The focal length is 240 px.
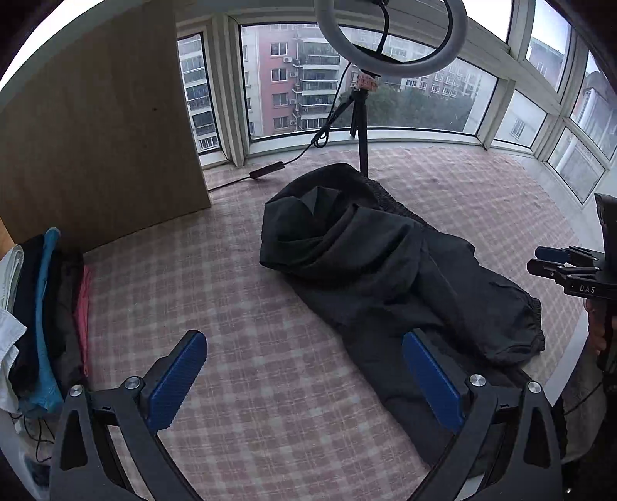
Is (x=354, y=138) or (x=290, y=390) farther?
(x=354, y=138)

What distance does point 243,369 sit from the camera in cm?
26.2

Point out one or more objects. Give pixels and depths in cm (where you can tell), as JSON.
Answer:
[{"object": "tripod", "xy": [360, 127], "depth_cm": 41.6}, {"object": "pink checked cover", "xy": [231, 308], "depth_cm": 30.8}, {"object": "wooden board", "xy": [96, 127]}]

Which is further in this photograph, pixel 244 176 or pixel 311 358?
pixel 244 176

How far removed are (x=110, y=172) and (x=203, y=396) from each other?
391 millimetres

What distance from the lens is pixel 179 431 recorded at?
0.677 ft

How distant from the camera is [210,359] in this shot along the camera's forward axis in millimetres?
266

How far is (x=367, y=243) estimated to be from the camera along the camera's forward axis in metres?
0.278

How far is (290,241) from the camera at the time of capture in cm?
28.7

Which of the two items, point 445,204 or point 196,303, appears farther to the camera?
point 445,204

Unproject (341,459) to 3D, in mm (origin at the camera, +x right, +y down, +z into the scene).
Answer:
(42, 235, 199)

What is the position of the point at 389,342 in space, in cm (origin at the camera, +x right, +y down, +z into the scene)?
(10.3, 10.3, 26.4)

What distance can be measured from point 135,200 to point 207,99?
0.855 ft

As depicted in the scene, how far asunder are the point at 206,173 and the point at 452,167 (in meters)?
0.652

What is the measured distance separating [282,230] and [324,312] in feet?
0.381

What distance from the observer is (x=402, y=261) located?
10.69 inches

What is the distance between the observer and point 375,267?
28.4 cm

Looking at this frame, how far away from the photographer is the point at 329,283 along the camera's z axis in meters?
0.304
